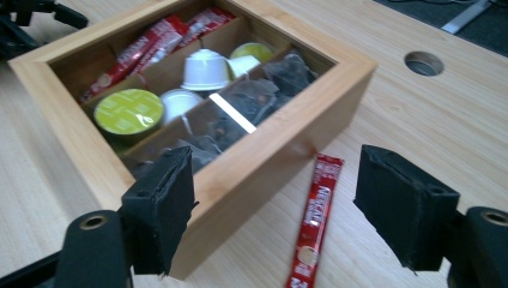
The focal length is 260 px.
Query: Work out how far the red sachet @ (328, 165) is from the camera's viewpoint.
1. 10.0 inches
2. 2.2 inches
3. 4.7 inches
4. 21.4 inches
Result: 1
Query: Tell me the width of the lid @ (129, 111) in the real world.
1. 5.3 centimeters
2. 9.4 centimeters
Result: 1
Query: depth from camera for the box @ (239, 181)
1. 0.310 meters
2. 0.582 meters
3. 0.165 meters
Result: 3
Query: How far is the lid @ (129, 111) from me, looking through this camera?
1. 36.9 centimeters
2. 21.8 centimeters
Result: 2
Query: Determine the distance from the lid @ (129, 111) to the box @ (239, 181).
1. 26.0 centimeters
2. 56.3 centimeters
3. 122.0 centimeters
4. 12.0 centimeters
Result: 4
